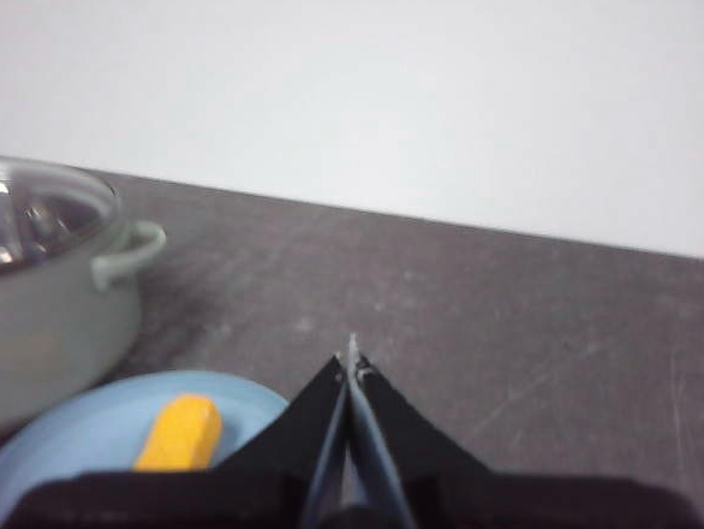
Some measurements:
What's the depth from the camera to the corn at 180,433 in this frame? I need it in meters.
0.341m

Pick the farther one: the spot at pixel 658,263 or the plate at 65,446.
The spot at pixel 658,263

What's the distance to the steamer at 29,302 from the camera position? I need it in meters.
0.337m

